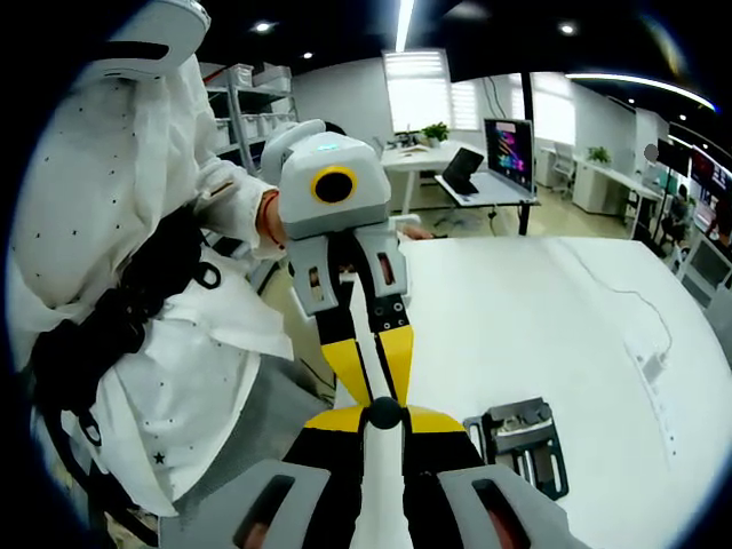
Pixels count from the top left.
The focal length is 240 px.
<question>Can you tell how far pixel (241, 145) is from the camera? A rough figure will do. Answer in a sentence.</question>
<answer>From the viewpoint of this photo, pixel (241, 145) is 53 in away.</answer>
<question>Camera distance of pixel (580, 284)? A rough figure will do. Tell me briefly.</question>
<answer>The camera's distance to pixel (580, 284) comes out to 17 in.</answer>
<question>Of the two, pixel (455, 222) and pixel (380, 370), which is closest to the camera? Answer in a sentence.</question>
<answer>Of pixel (455, 222) and pixel (380, 370), the shallower in depth is pixel (380, 370).</answer>
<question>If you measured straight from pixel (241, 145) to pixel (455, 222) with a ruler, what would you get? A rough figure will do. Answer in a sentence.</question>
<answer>The segment joining pixel (241, 145) and pixel (455, 222) has a length of 83 in.</answer>
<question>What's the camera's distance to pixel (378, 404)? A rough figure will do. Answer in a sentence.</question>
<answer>As far as I can tell, pixel (378, 404) is 5 in from the camera.</answer>
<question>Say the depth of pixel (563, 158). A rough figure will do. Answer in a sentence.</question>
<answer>The estimated depth of pixel (563, 158) from the camera is 99 in.</answer>
